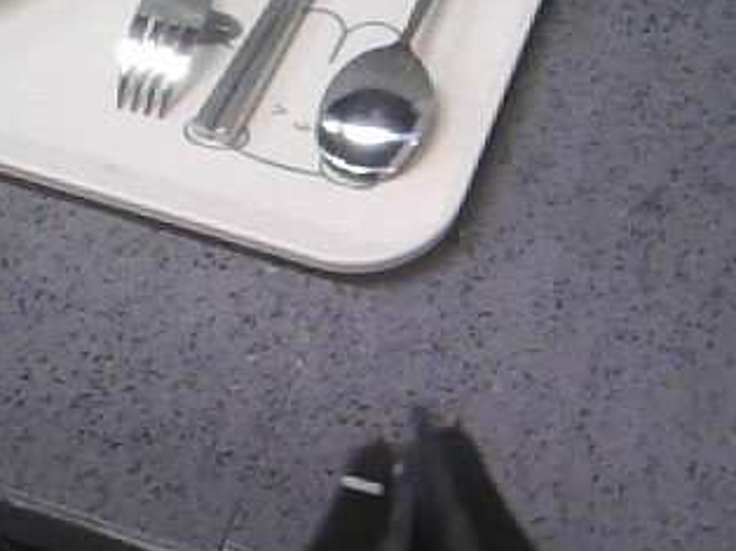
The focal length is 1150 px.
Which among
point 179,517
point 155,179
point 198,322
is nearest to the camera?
point 179,517

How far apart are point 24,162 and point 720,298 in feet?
0.720

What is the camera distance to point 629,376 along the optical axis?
1.078ft

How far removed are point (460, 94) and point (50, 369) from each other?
0.514 ft

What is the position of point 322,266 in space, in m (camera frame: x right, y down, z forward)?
(-0.013, -0.003, 0.341)

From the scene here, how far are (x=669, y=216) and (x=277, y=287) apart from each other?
0.123 metres

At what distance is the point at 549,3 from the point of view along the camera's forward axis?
16.02 inches

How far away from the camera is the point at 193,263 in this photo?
35.4 centimetres

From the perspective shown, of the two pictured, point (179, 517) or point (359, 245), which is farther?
point (359, 245)

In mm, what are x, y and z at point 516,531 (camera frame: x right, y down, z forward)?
(12, 21, 95)

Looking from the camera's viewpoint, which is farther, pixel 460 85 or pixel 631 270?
pixel 460 85

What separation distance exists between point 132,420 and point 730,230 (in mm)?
187

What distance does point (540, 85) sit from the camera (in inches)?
15.24

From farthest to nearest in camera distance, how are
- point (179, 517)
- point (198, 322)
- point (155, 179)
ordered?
point (155, 179)
point (198, 322)
point (179, 517)

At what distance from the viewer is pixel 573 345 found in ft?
1.097

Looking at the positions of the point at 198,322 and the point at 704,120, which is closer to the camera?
the point at 198,322

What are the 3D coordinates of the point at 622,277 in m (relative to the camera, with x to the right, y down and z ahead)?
(0.077, 0.001, 0.346)

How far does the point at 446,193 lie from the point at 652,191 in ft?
0.215

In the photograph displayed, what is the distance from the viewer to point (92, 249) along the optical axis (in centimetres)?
35.8

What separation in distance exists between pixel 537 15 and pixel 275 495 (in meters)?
0.195

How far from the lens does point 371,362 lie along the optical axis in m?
0.334

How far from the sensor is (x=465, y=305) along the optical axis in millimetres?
343

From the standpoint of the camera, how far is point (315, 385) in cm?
33.2
